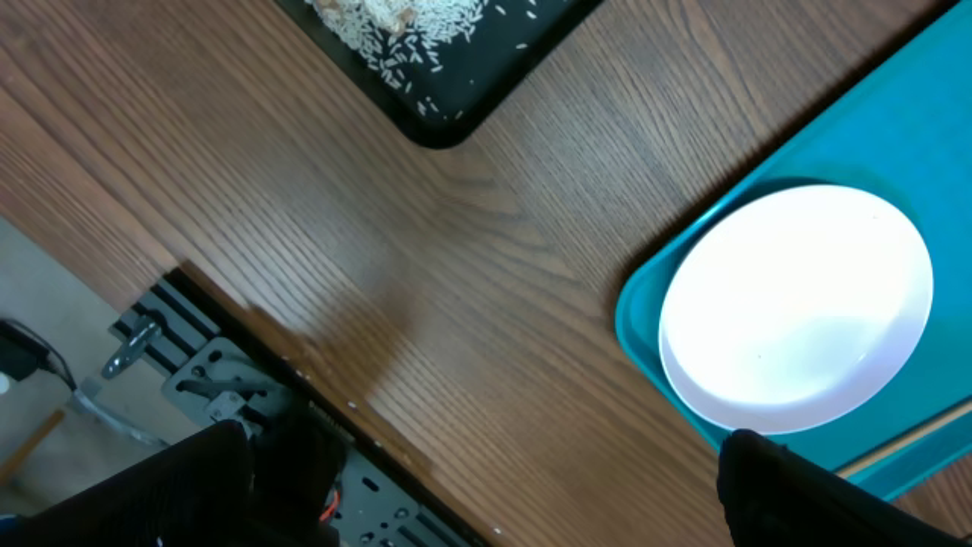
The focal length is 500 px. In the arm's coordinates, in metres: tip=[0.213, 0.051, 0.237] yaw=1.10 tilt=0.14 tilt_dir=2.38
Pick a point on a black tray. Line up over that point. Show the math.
Black tray: pixel (483, 61)
Going straight down, the gripper lands at: (471, 208)
Gap right in the picture: about 0.007 m
Gap up in the picture: about 0.092 m
Picture right, in the arm's axes = (cos(yaw), sin(yaw)) = (cos(1.10), sin(1.10)) = (0.454, 0.891)
Picture up, in the arm's axes = (-sin(yaw), cos(yaw)) = (-0.891, 0.454)
Move = gap right * picture right + gap up * picture up = 0.007 * (0.454, 0.891) + 0.092 * (-0.891, 0.454) = (-0.079, 0.048) m
Goal = tip + move = (0.213, 0.051) + (-0.079, 0.048) = (0.134, 0.099) m
Distance to move = sqrt((-0.079)^2 + 0.048^2) = 0.092 m
Lined up before moving (within 0.02 m)? 0.092 >= 0.02, so no
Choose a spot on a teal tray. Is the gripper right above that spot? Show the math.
Teal tray: pixel (886, 145)
Going straight down, the gripper lands at: (471, 208)
Gap right in the picture: about 0.272 m
Gap up in the picture: about 0.047 m
Picture right, in the arm's axes = (cos(yaw), sin(yaw)) = (cos(1.10), sin(1.10)) = (0.454, 0.891)
Picture up, in the arm's axes = (-sin(yaw), cos(yaw)) = (-0.891, 0.454)
Move = gap right * picture right + gap up * picture up = 0.272 * (0.454, 0.891) + 0.047 * (-0.891, 0.454) = (0.082, 0.264) m
Goal = tip + move = (0.213, 0.051) + (0.082, 0.264) = (0.295, 0.315) m
Distance to move = sqrt(0.082^2 + 0.264^2) = 0.276 m
Lined up (within 0.02 m)? 0.276 >= 0.02, so no
